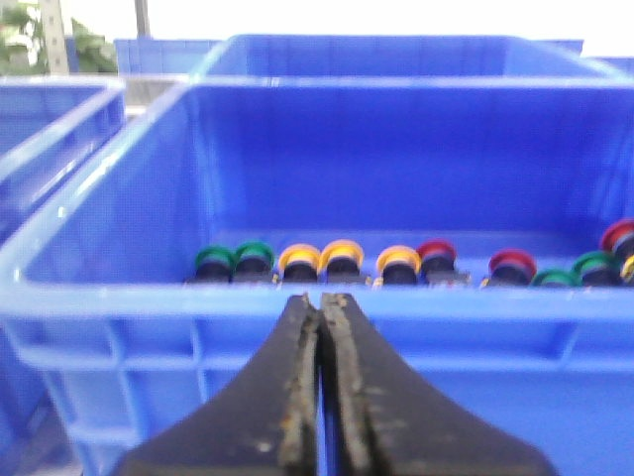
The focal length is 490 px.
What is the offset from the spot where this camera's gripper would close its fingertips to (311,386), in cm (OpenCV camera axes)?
(-0.1, -0.5, -3.6)

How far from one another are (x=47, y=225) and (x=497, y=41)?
65.1cm

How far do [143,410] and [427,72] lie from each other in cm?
62.7

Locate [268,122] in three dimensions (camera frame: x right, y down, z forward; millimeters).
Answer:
(-45, -88, 449)

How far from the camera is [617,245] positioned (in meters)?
0.399

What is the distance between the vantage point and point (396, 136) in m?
0.454

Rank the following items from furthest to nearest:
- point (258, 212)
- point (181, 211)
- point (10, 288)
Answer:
point (258, 212) > point (181, 211) > point (10, 288)

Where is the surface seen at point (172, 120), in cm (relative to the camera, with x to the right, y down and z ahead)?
(-11.2, -7.6, 38.1)

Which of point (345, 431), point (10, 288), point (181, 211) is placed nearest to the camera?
point (345, 431)

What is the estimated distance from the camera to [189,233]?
41.5 cm

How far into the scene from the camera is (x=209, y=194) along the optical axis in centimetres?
47.6

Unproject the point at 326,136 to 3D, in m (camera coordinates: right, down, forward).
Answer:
(0.008, -0.076, 0.455)

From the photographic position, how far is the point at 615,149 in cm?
45.9

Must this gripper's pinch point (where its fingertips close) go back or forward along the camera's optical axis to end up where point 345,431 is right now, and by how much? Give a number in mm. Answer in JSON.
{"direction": "back", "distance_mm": 46}

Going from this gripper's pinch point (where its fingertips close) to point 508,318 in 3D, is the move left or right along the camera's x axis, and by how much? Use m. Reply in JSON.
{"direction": "right", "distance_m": 0.066}

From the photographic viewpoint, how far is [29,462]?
0.957 feet

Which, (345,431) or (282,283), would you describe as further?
(282,283)

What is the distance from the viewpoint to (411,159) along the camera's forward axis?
465mm

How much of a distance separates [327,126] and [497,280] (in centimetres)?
20.0

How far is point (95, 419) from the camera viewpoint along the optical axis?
0.675ft

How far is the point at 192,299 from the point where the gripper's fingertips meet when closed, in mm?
71

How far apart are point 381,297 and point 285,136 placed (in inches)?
11.98

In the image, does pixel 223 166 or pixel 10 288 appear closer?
pixel 10 288

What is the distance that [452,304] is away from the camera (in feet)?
0.566

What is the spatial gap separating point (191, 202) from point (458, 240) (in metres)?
0.264

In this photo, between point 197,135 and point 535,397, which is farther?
point 197,135

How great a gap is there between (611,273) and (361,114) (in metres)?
0.245
